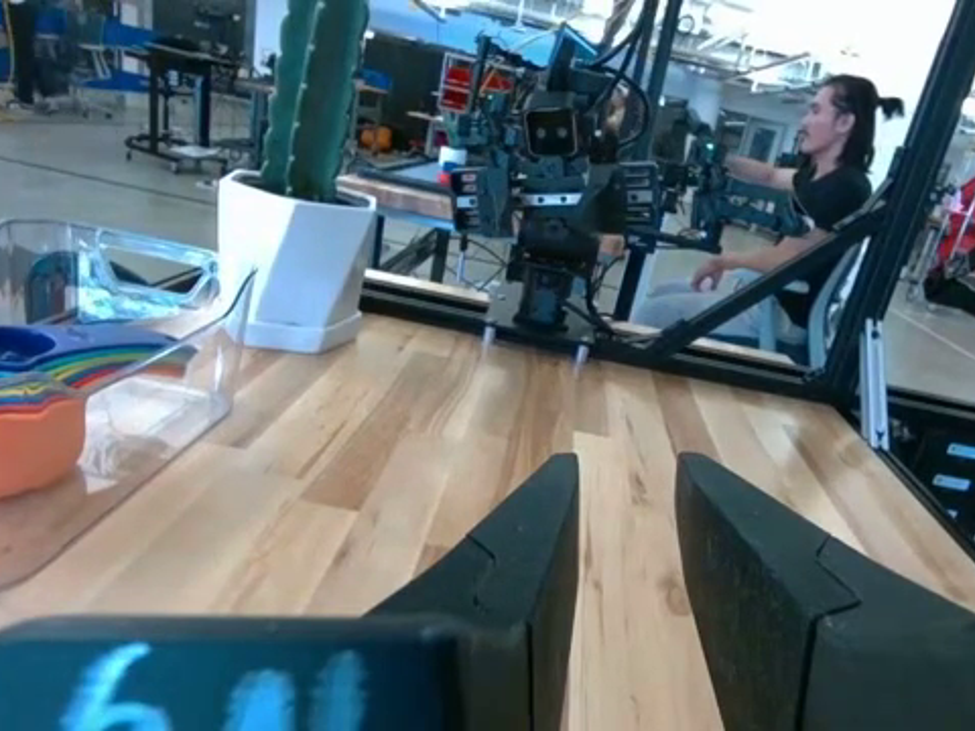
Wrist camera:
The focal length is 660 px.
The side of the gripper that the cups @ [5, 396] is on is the left.
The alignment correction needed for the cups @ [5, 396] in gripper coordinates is 28.9 centimeters to the left and 6.4 centimeters down.
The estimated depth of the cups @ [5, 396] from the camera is 31.7 centimeters.
